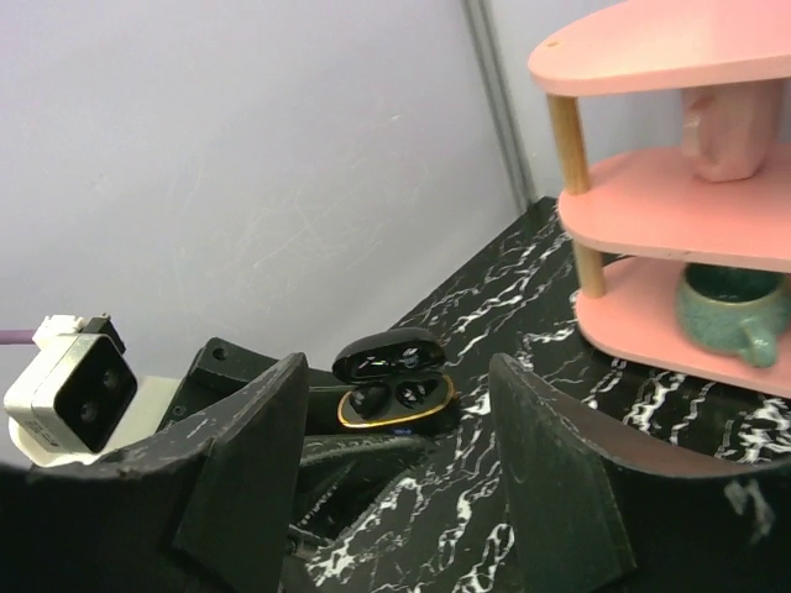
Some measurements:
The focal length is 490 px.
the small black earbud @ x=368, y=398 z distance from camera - 21 cm.
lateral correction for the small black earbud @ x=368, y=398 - Left.
